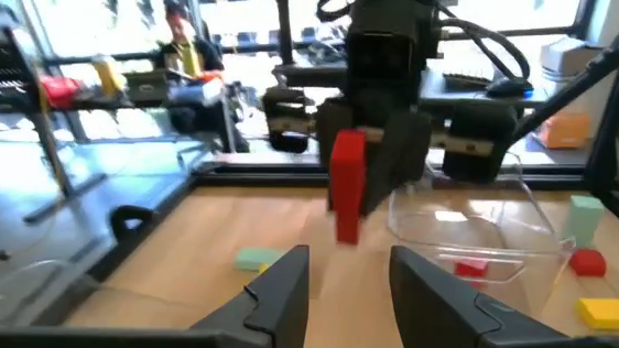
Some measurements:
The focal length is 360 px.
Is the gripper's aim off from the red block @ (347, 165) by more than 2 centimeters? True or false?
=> False
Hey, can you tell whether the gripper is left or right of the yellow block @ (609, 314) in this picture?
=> left
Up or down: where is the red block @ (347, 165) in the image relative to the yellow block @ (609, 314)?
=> up
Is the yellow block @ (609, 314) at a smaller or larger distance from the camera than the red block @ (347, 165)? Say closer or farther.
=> farther
